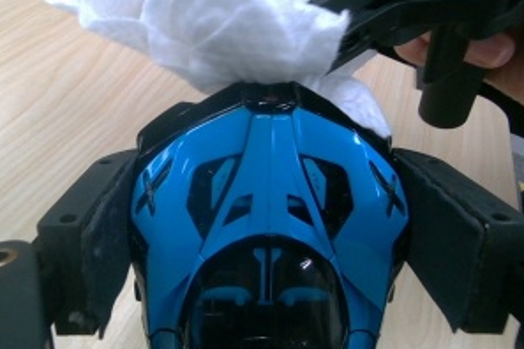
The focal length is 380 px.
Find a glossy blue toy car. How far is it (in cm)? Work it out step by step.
Pixel: (267, 224)
Opposite edges: (131, 222), (406, 220)
Apparent size = √((406 - 131)² + (222 - 220)²) = 275 px
Physical size ≈ 5.9 cm
Depth = focal length × physical size / apparent size = 380 × 5.9 / 275 = 8.2 cm
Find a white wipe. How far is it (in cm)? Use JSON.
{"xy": [198, 0], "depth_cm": 8.7}
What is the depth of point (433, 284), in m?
0.08
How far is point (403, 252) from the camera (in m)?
0.08
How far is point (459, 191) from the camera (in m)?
0.07
